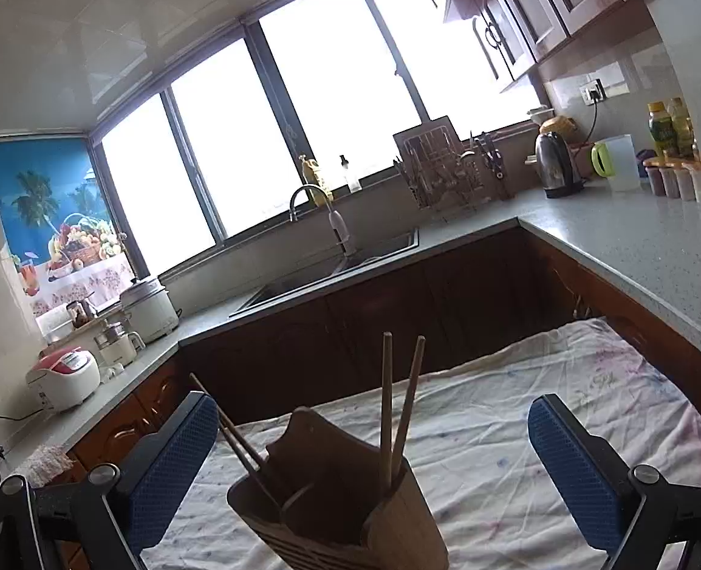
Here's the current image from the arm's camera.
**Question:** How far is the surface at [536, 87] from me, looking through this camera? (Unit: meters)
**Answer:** 1.566m.

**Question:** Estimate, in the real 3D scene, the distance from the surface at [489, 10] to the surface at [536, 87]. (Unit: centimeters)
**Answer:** 61.9cm.

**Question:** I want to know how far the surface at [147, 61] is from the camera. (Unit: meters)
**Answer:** 1.697m.

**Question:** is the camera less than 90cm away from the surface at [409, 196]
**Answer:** Nope.

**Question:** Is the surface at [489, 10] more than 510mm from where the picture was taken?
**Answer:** Yep.

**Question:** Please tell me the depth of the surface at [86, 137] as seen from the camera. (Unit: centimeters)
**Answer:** 198.6cm.

